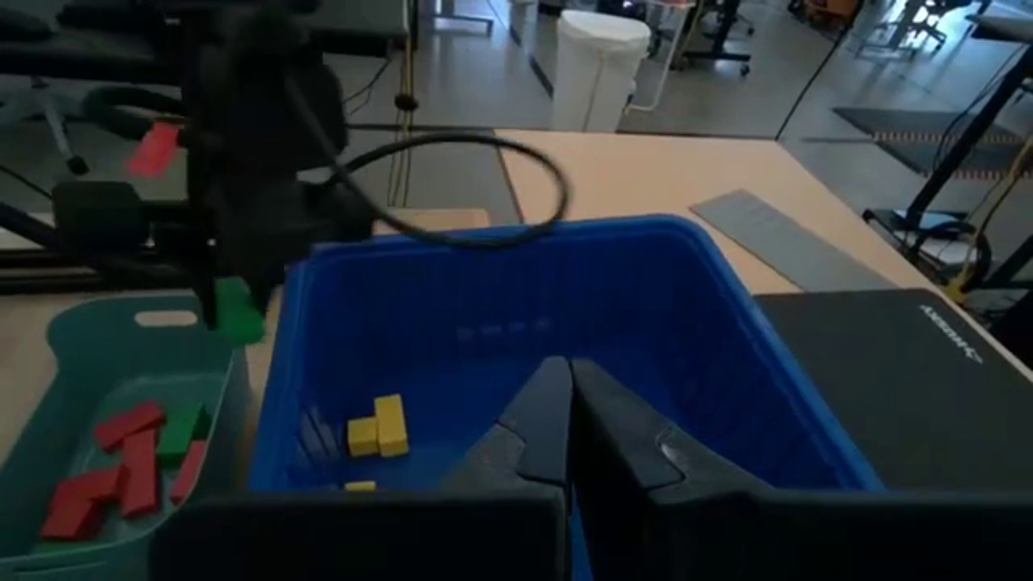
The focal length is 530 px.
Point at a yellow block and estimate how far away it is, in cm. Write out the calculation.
Position in the image: (393, 438)
Edges: (387, 395), (394, 456)
Span in the image = √((394 − 387)² + (456 − 395)²) = 61 px
Actual span ≈ 6.7 cm
Depth = focal length × actual span ÷ span in the image = 530 × 6.7 ÷ 61 = 58.2 cm
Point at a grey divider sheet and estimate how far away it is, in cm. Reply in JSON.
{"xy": [812, 263], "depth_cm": 93.8}
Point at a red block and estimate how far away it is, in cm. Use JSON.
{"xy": [146, 417], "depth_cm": 56.0}
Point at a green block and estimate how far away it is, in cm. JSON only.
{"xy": [188, 422], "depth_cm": 55.3}
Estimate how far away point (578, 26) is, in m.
2.458
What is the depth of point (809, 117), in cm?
367.1
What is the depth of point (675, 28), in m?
3.401
